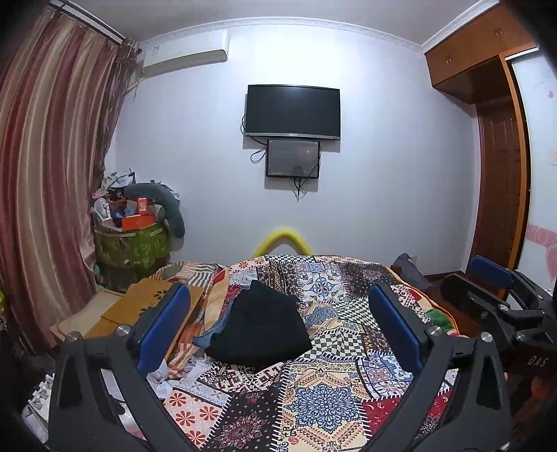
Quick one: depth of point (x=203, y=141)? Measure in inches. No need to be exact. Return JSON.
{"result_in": 61}
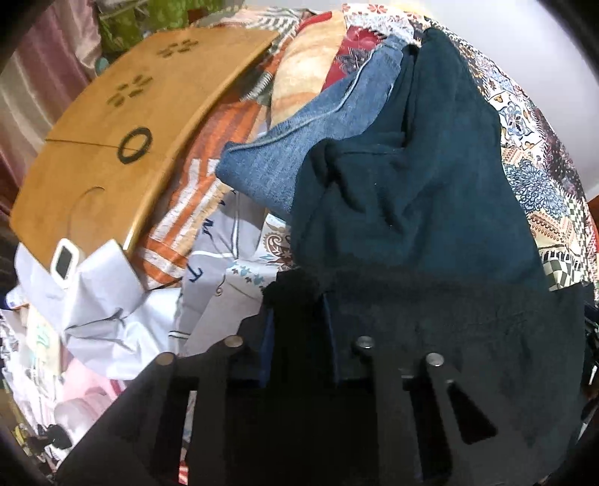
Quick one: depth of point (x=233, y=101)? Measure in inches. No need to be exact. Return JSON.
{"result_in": 11}
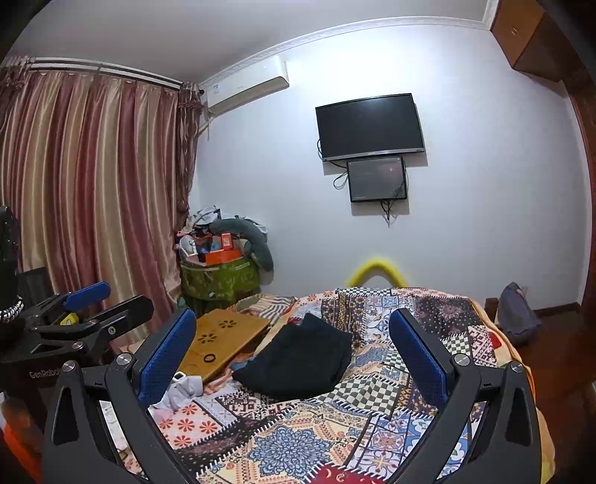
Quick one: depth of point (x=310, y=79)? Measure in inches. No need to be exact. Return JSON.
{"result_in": 59}
